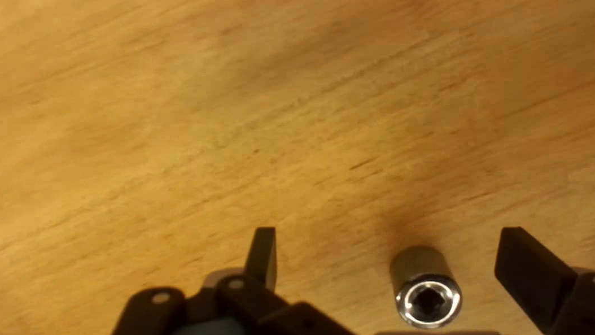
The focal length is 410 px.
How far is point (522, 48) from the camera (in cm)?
16.4
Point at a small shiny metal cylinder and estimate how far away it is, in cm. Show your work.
Position in the image: (428, 295)
Endpoints: (404, 250), (442, 326)
Apparent span = √((442 - 404)² + (326 - 250)²) = 85 px
Actual span ≈ 3.6 cm
Distance from the camera = focal length × actual span / apparent span = 410 × 3.6 / 85 = 17.4 cm
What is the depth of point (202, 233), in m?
0.200
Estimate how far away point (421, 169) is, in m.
0.181
